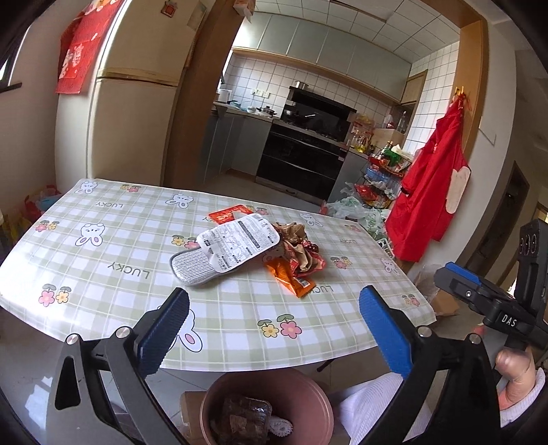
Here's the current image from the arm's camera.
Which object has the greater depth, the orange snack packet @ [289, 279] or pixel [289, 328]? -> The orange snack packet @ [289, 279].
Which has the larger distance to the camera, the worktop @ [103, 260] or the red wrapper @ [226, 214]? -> The red wrapper.
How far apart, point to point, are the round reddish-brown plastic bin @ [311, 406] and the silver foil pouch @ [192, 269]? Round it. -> 40 cm.
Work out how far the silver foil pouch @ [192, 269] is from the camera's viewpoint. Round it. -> 38 cm.
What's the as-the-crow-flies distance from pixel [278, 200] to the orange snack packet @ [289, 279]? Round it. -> 184 cm.
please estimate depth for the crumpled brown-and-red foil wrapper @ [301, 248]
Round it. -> 48 cm.
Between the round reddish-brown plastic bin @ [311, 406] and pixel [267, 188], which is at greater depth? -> Pixel [267, 188].
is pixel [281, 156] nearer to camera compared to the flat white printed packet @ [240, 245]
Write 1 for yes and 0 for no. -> 0
